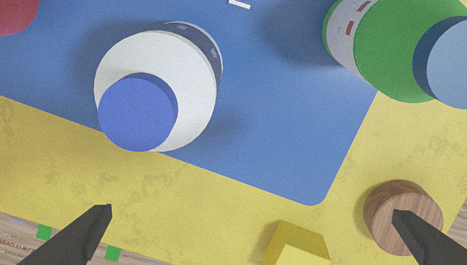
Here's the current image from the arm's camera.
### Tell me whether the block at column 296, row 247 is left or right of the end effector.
Right.

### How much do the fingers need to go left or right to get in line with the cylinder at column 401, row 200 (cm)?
Right 11 cm.

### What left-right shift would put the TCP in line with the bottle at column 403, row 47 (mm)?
Right 57 mm.

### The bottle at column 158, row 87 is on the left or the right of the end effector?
Left.

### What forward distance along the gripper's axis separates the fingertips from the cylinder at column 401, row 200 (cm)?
~12 cm.

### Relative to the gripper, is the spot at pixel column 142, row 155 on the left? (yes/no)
Yes.

